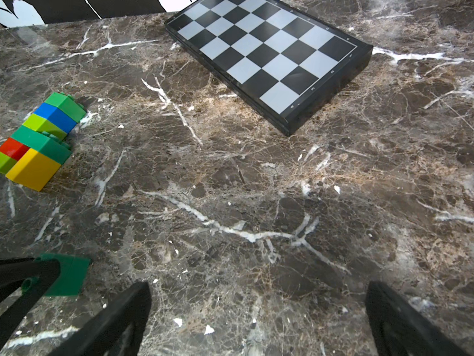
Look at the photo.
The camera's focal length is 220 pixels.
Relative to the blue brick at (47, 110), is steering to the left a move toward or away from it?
toward
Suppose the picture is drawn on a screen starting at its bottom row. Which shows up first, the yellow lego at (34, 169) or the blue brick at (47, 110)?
the yellow lego
